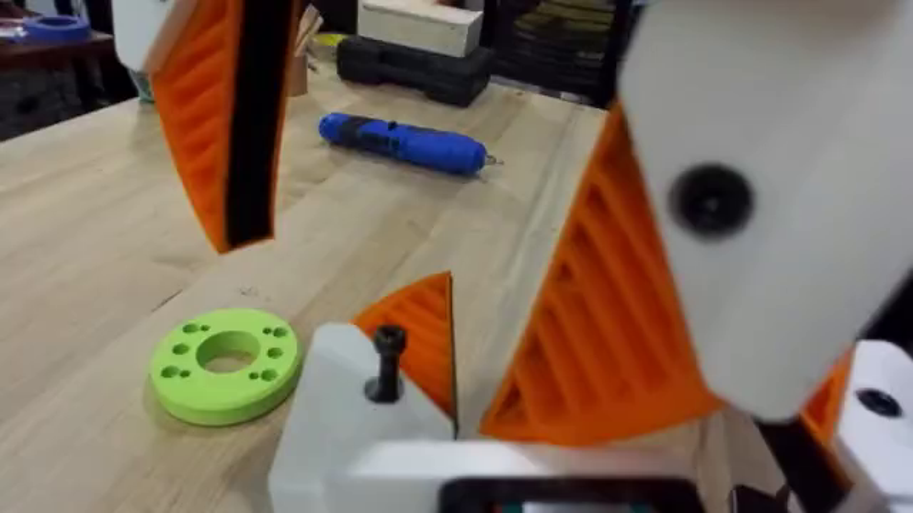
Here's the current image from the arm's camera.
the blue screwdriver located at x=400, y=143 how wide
0.046 meters

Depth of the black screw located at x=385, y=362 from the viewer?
0.158 meters

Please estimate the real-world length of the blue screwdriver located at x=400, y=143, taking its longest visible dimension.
0.218 meters

